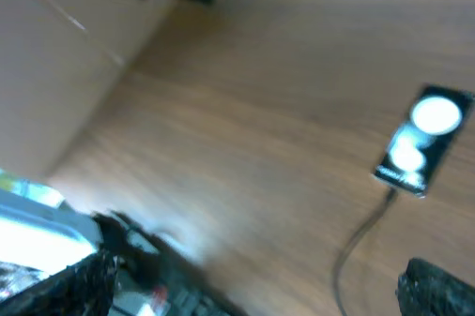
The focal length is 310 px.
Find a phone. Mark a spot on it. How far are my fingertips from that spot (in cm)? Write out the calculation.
Where the fingertips would meet: pixel (259, 271), depth ~ 9.5 cm
Phone: pixel (441, 108), depth ~ 42.6 cm
Forward = object depth - fingertip depth = 42.6 - 9.5 = 33.1 cm
Right of the fingertips ~ 25.6 cm
Down from the fingertips ~ -10.7 cm
Straight-line distance = sqrt(forward**2 + right**2 + down**2) = sqrt(33.1**2 + 25.6**2 + (-10.7)**2) = 43.2 cm
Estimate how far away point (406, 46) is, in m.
0.503
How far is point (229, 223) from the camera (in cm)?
49.8
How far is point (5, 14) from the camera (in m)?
0.678
